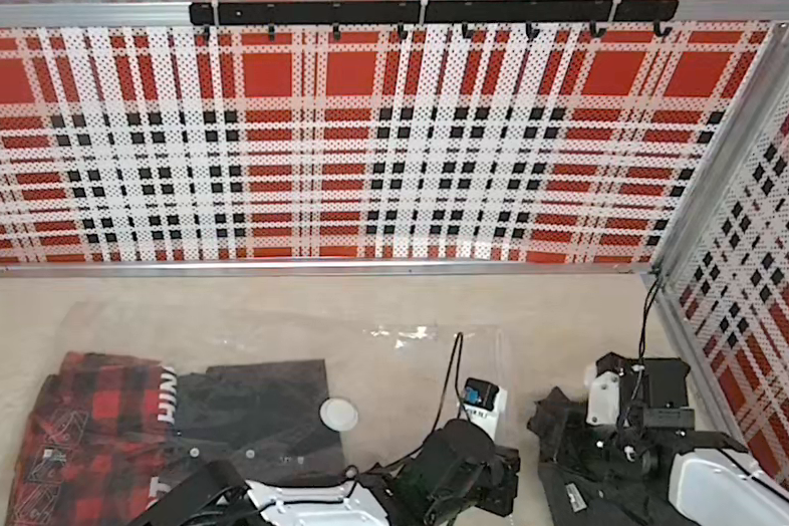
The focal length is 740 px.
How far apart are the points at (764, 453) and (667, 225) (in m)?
0.397
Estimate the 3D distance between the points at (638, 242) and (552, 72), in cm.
38.4
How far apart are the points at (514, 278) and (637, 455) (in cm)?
60.3
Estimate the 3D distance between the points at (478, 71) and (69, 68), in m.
0.561
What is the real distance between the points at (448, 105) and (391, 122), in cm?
8.3
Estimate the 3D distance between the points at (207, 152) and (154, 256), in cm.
24.1
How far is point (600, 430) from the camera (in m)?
0.805
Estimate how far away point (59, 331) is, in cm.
116.1
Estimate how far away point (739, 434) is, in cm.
108.8
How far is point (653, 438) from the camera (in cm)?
67.3
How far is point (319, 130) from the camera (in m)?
1.093
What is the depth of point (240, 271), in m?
1.322
